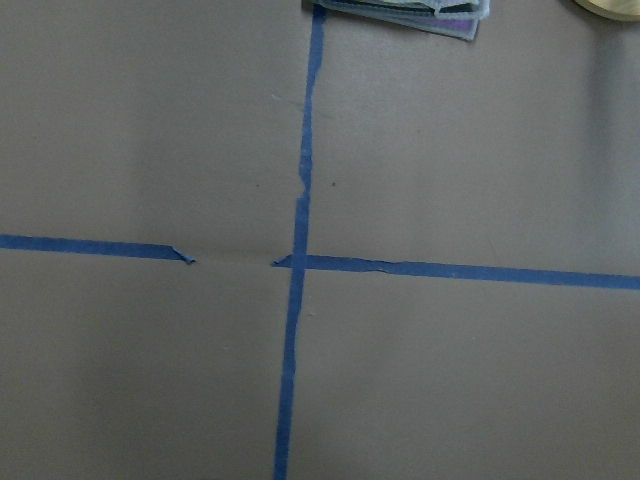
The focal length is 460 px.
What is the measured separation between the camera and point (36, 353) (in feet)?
1.044

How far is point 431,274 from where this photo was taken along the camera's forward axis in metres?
0.333

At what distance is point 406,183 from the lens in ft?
1.106

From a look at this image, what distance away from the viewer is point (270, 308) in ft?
1.073

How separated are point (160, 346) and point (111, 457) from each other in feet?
0.268

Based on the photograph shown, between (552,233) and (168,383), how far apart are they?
0.295 meters

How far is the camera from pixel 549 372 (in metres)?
0.333

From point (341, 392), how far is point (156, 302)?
0.144 meters

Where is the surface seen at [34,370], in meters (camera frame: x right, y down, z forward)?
(-0.197, 0.091, 0.317)

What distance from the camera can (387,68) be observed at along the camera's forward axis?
0.342 meters

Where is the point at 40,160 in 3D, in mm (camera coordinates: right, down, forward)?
(-198, -55, 326)

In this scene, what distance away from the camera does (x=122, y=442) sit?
1.040ft

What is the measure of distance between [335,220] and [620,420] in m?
0.252

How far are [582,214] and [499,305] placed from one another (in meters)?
0.092

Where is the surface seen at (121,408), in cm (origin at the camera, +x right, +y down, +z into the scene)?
(-13.8, 11.7, 31.8)

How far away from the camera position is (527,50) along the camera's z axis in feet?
1.140

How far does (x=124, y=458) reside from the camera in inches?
12.45

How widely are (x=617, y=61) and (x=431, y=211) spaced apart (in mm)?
186
